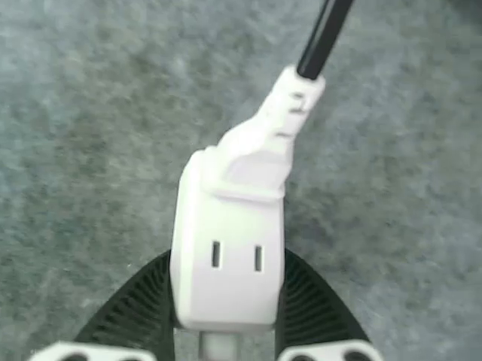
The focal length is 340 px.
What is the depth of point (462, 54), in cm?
11.3
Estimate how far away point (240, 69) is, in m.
0.12
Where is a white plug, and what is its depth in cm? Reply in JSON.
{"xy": [228, 238], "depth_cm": 10.0}
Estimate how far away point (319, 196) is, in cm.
12.6
